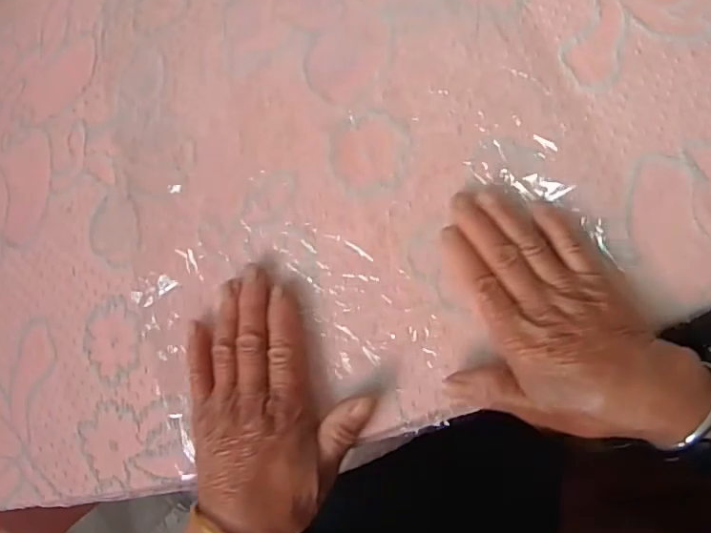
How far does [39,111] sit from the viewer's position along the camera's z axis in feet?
1.404

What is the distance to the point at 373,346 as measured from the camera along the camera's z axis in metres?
0.349

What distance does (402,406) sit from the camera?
0.341 m

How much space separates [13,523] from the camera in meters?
0.445

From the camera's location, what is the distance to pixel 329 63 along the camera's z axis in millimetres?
389

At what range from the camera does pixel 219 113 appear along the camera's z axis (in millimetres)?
394

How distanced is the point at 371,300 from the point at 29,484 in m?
0.299

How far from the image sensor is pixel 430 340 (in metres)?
0.346

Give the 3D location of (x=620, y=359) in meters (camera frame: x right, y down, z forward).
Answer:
(0.139, 0.054, 0.290)

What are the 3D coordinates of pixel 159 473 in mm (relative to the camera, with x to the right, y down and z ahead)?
(-131, 139, 357)

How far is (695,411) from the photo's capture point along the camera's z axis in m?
0.271

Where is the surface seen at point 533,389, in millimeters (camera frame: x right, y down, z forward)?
(95, 69, 307)

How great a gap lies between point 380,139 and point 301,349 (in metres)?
0.141

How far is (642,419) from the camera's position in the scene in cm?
28.1
